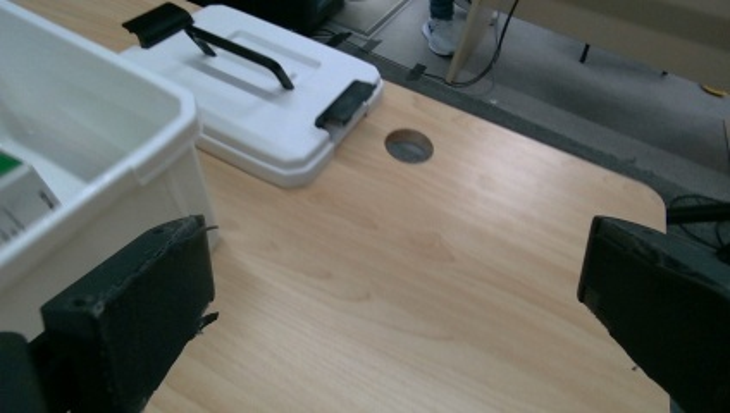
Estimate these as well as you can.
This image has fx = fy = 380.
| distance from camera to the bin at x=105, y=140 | 27.4 cm |
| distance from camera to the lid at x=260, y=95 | 34.9 cm |
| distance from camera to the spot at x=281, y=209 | 31.0 cm |
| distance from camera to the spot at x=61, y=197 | 29.0 cm |
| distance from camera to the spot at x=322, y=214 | 31.2 cm |
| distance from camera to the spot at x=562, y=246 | 32.1 cm |
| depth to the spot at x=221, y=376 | 23.1 cm |
